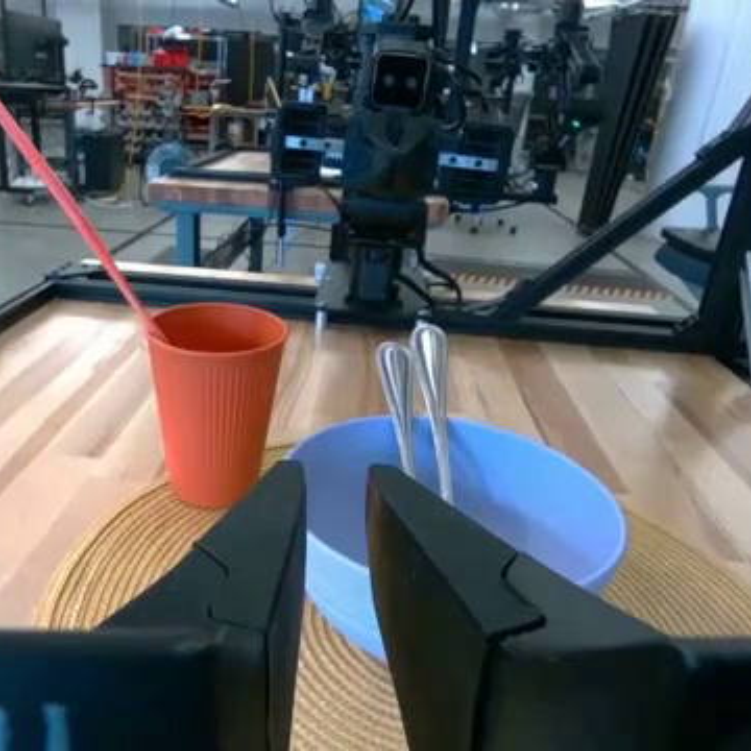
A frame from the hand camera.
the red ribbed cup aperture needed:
67 mm
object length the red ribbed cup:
128 mm
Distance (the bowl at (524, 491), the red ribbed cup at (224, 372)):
173 mm
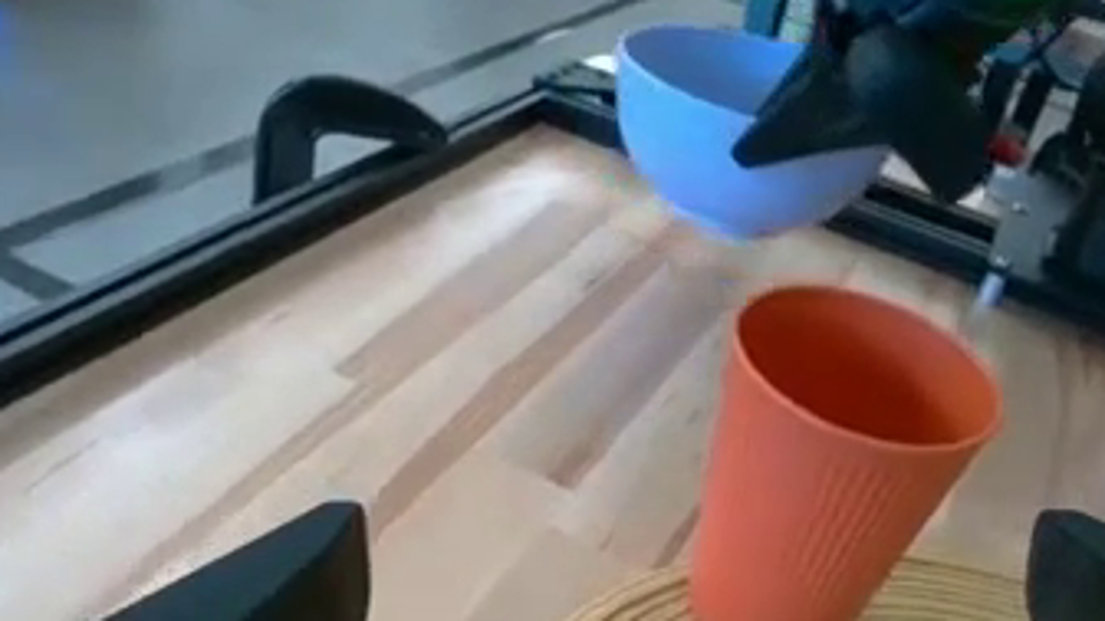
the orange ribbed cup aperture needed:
70 mm
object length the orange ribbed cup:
122 mm
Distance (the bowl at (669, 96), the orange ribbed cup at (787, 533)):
243 mm
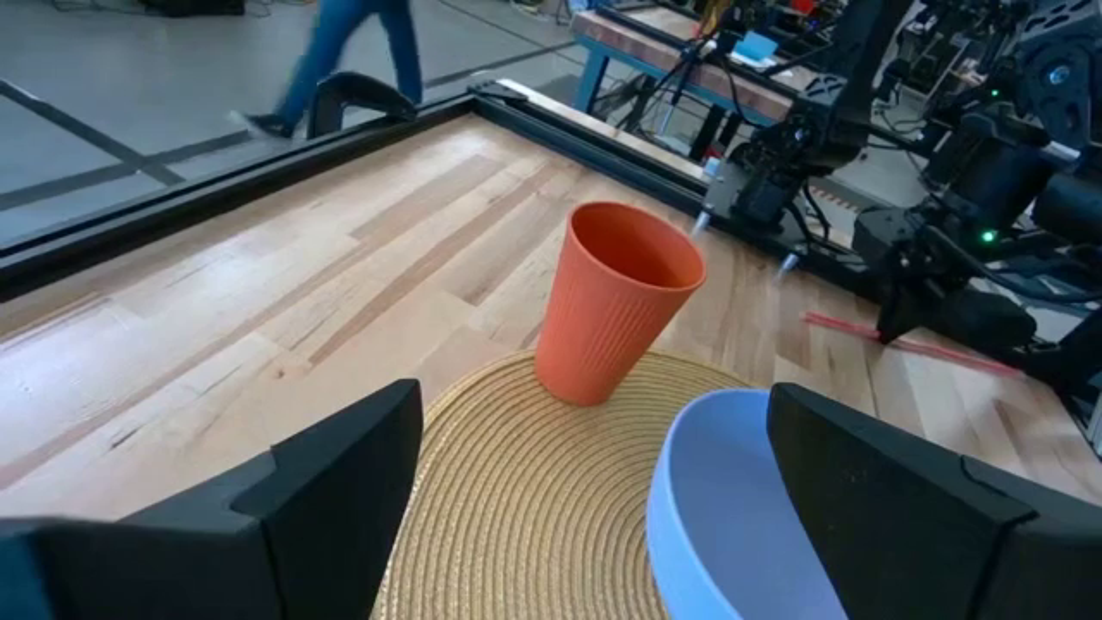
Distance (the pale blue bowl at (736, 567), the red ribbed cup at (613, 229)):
206 mm
